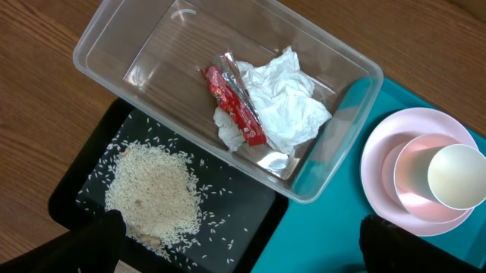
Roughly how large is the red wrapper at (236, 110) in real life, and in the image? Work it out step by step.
Actual size ≈ 12.4 cm
Edges: (215, 59), (251, 145)
Size in the image = √((251 - 215)² + (145 - 59)²) = 93 px
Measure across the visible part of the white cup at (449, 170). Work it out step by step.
Actual size ≈ 7.4 cm
Edges: (437, 202), (460, 144)
Size in the image = √((460 - 437)² + (202 - 144)²) = 62 px
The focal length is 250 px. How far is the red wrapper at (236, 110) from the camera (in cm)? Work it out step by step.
Depth = focal length × actual size / size in the image = 250 × 12.4 / 93 = 33.3 cm
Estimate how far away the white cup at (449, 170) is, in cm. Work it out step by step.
Depth = focal length × actual size / size in the image = 250 × 7.4 / 62 = 29.8 cm
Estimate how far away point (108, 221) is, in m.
0.084
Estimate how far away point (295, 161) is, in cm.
36.4
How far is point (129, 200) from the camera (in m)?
0.350
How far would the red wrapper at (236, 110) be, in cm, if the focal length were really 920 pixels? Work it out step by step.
Depth = focal length × actual size / size in the image = 920 × 12.4 / 93 = 122.7 cm
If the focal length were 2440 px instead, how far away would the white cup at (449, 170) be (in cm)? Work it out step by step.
Depth = focal length × actual size / size in the image = 2440 × 7.4 / 62 = 291.2 cm
